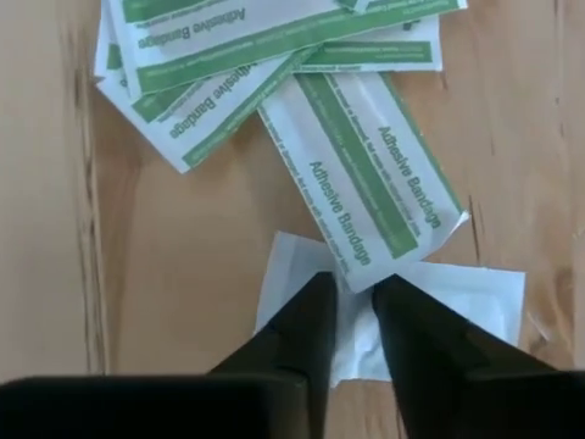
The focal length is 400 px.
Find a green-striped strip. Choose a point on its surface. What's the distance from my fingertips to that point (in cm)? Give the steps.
Where the fingertips would meet: at (361, 287), depth ≈ 10.9 cm
Green-striped strip: at (328, 107), depth ≈ 8.6 cm
Forward = object depth - fingertip depth = 8.6 - 10.9 = -2.3 cm
Right of the fingertips ≈ -0.9 cm
Down from the fingertips ≈ -4.3 cm
Distance = √(forward² + right² + down²) = √((-2.3)² + (-0.9)² + (-4.3)²) = 5.0 cm
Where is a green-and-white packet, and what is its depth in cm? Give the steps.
Pixel: (386, 211)
Edges: (311, 74), (414, 260)
Size in the image = √((414 - 311)² + (260 - 74)²) = 213 px
Real size ≈ 4.7 cm
Distance = focal length · real size / size in the image = 400 · 4.7 / 213 = 8.8 cm
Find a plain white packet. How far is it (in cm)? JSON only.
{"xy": [482, 292], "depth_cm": 9.3}
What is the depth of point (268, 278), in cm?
9.5
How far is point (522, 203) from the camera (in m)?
0.093
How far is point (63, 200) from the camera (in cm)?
9.1
